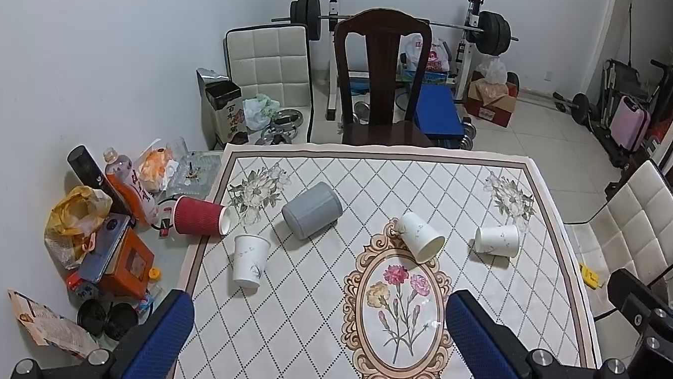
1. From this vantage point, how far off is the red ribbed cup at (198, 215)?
61.5 cm.
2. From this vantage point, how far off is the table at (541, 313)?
48.6 cm.
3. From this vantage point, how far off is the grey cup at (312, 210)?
60.3 cm.
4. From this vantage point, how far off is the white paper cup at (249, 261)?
55.2 cm.
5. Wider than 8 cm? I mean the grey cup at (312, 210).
Yes.
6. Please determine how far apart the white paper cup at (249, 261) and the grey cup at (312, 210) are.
15.6 cm.
